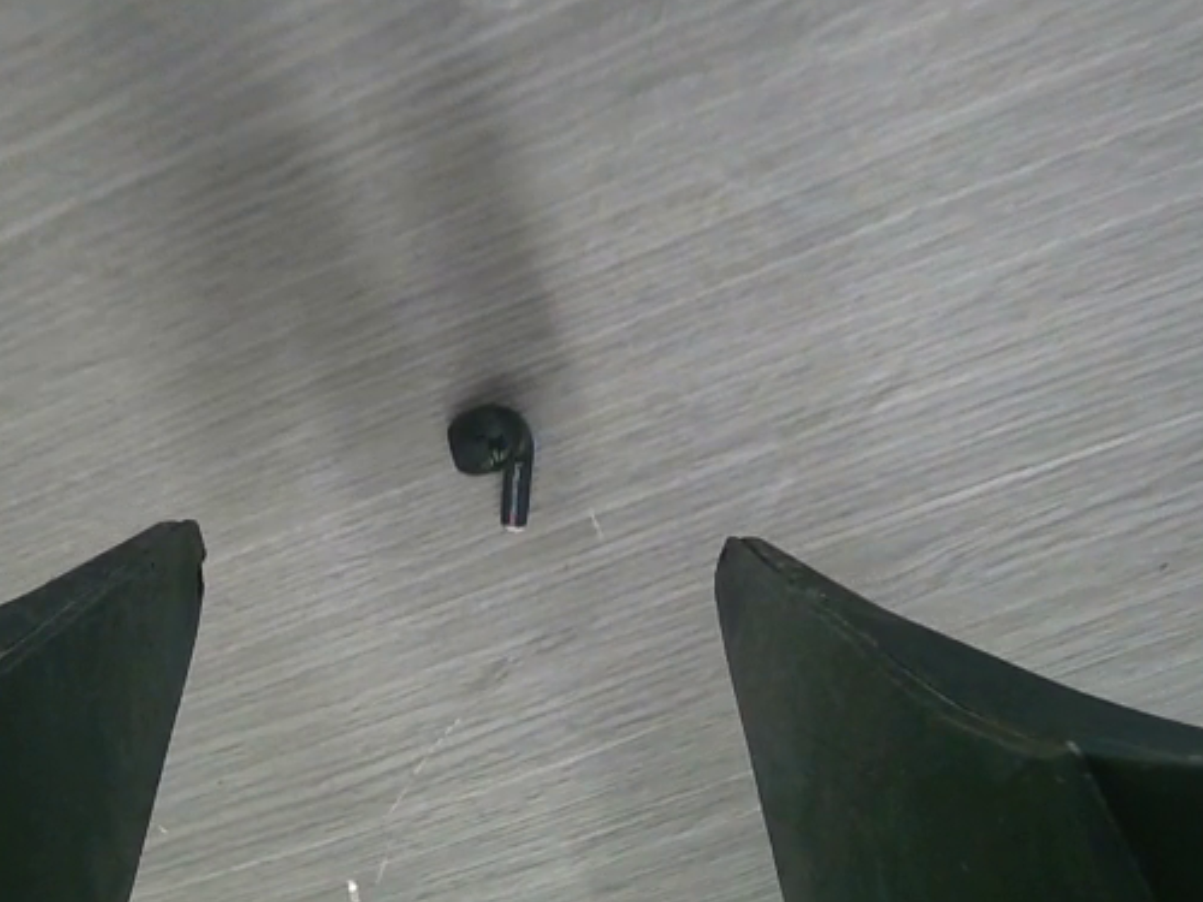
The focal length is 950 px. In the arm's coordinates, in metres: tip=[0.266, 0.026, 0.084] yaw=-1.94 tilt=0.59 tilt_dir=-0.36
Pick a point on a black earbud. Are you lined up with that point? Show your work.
Black earbud: at (487, 436)
Spot straight below the gripper: (462, 455)
Error right in the picture ≈ 0.006 m
Error up in the picture ≈ 0.004 m
Picture right, in the arm's axes = (cos(yaw), sin(yaw)) = (cos(-1.94), sin(-1.94)) = (-0.361, -0.933)
Picture up, in the arm's axes = (-sin(yaw), cos(yaw)) = (0.933, -0.361)
Move = error right × picture right + error up × picture up = 0.006 × (-0.361, -0.933) + 0.004 × (0.933, -0.361) = (0.002, -0.007) m
Goal = tip + move = (0.266, 0.026) + (0.002, -0.007) = (0.268, 0.019) m
Length of the move = √(0.002² + (-0.007)²) = 0.007 m
Lined up (within 0.02 m)? 0.007 < 0.02, so yes
